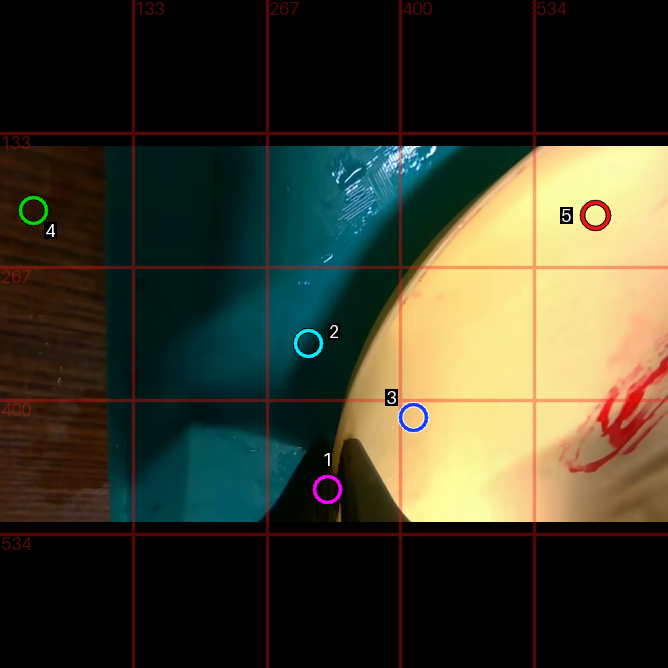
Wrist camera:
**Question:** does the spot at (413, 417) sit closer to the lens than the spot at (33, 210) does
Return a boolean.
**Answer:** false

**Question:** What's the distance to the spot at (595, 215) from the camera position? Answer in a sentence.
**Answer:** Relative to the camera, the spot at (595, 215) sits at a depth of 9.1 centimetres.

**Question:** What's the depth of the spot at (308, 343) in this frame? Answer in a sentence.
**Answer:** The camera sees the spot at (308, 343) at a depth of 8.9 centimetres.

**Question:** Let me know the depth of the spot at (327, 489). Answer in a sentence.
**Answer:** In camera coordinates, the spot at (327, 489) has a depth of 7.1 centimetres.

